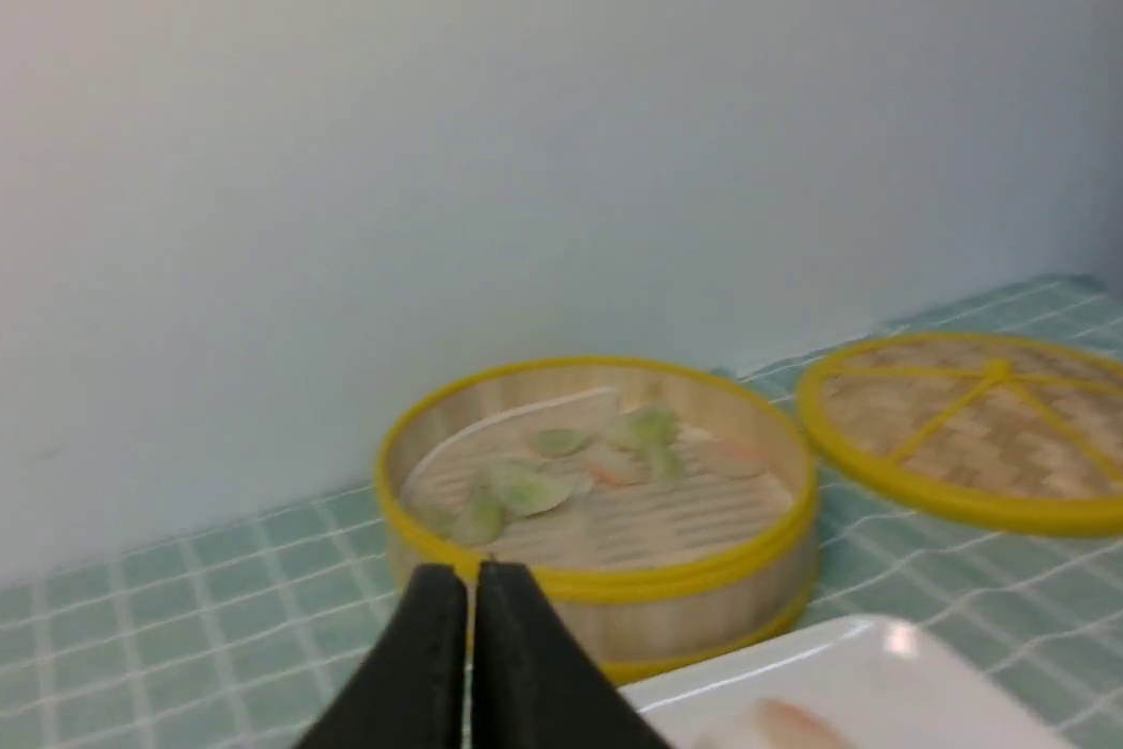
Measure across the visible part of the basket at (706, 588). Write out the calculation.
Real size ≈ 23.0 cm
Opposite edges: (385, 520), (813, 520)
Apparent size = 813 - 385 = 428 px
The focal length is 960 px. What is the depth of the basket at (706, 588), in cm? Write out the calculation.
Depth = focal length * real size / apparent size = 960 * 23.0 / 428 = 51.6 cm
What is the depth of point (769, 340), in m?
0.80
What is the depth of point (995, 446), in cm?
62.3
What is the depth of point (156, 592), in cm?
59.9
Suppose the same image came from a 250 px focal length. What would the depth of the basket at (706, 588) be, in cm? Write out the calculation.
Depth = focal length * real size / apparent size = 250 * 23.0 / 428 = 13.4 cm
